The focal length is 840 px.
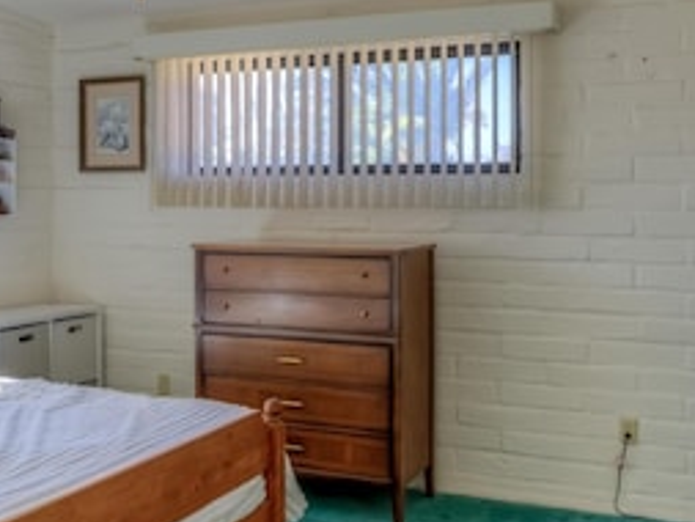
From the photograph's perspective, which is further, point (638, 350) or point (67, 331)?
point (67, 331)

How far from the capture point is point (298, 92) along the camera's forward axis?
3913 mm

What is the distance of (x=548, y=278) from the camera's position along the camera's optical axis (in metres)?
3.57

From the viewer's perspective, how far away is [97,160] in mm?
4486

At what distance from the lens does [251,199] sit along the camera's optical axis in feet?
13.4

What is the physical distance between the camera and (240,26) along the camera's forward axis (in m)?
4.01

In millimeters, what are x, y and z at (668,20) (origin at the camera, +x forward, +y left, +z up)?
(3297, -1304, 976)

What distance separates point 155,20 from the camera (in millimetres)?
4267

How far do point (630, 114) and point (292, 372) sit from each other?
175 centimetres

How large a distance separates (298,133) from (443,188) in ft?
2.49

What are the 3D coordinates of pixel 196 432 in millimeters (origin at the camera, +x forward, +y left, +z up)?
(2605, 455, -515)

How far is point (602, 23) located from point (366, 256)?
139 centimetres

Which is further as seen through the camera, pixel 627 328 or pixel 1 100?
pixel 1 100

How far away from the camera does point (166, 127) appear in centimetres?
424

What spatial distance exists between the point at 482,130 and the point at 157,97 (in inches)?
67.0

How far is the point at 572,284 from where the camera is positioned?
3.53 metres

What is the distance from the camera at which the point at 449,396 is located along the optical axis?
3.78 metres

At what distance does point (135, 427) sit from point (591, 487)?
6.41 ft

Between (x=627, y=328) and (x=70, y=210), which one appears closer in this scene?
(x=627, y=328)

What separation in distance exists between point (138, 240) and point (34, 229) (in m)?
0.60

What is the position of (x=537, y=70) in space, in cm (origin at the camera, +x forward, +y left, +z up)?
(347, -80, 81)
